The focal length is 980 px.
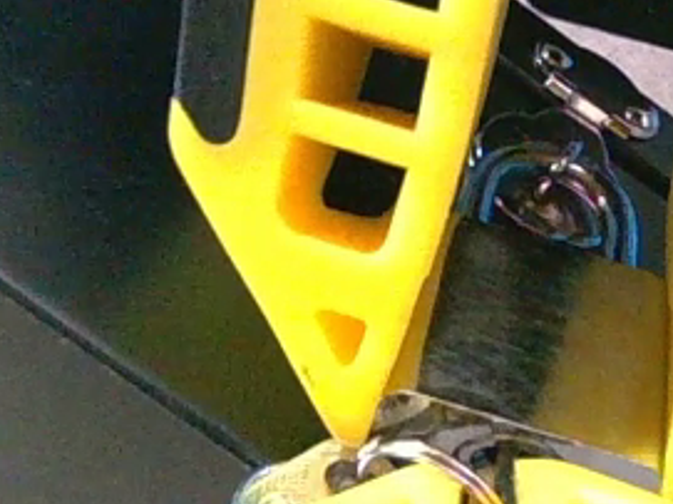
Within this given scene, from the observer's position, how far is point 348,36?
0.084 m

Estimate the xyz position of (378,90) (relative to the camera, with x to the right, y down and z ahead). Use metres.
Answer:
(0.004, -0.015, 0.088)

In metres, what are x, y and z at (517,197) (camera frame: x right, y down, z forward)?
(0.025, -0.007, 0.130)

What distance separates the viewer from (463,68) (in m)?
0.078

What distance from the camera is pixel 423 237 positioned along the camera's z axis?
0.284ft

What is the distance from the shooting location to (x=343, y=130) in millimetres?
83

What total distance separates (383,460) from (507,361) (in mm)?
16

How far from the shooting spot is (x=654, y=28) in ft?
0.571

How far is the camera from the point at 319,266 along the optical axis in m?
0.089

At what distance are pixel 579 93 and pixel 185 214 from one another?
7.6cm

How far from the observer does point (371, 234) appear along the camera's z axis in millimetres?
91

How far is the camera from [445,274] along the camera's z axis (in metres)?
0.105

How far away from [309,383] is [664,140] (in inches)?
4.51

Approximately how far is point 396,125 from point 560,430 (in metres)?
0.035

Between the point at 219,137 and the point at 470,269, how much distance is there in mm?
34

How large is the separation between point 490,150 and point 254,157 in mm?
58

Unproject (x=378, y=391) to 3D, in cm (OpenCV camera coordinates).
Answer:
(0.4, 1.3, 9.5)

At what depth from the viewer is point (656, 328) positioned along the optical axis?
0.342ft
